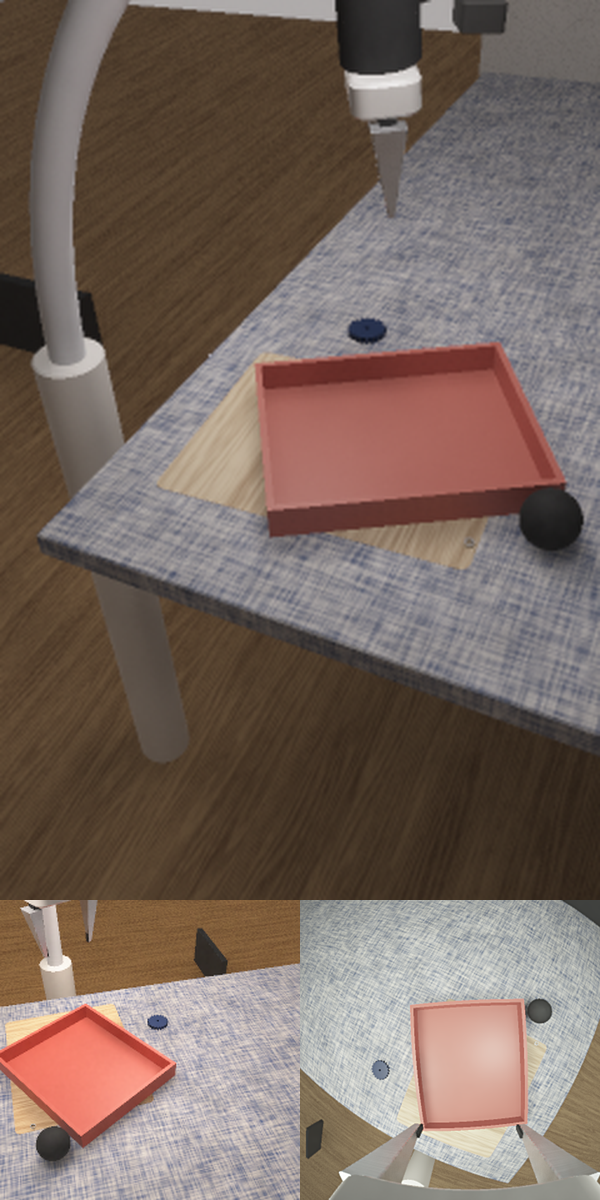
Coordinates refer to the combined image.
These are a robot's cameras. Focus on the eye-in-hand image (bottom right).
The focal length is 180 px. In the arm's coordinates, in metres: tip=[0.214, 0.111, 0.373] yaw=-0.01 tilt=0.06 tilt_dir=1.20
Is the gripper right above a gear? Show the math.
Gear: pixel (381, 1072)
Spot straight below the gripper: (467, 1071)
Error right in the image ~ -0.215 m
Error up in the image ~ -0.007 m
Image right, in the arm's axes = (cos(yaw), sin(yaw)) = (cos(-0.01), sin(-0.01)) = (1.000, -0.010)
Image up, in the arm's axes = (-sin(yaw), cos(yaw)) = (0.010, 1.000)
Move = error right * image right + error up * image up = -0.215 * (1.000, -0.010) + (-0.007) * (0.010, 1.000) = (-0.215, -0.005) m
Target = tip + move = (0.214, 0.111) + (-0.215, -0.005) = (-0.001, 0.106) m
Distance to move = sqrt((-0.215)**2 + (-0.005)**2) = 0.215 m
Lined up (within 0.02 m)? 0.215 >= 0.02, so no
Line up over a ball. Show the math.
Ball: pixel (539, 1011)
Spot straight below the gripper: (467, 1071)
Error right in the image ~ 0.154 m
Error up in the image ~ 0.138 m
Image right, in the arm's axes = (cos(yaw), sin(yaw)) = (cos(-0.01), sin(-0.01)) = (1.000, -0.010)
Image up, in the arm's axes = (-sin(yaw), cos(yaw)) = (0.010, 1.000)
Move = error right * image right + error up * image up = 0.154 * (1.000, -0.010) + 0.138 * (0.010, 1.000) = (0.155, 0.136) m
Target = tip + move = (0.214, 0.111) + (0.155, 0.136) = (0.369, 0.247) m
Distance to move = sqrt(0.155**2 + 0.136**2) = 0.206 m
Already lined up (within 0.02 m)? 0.206 >= 0.02, so no
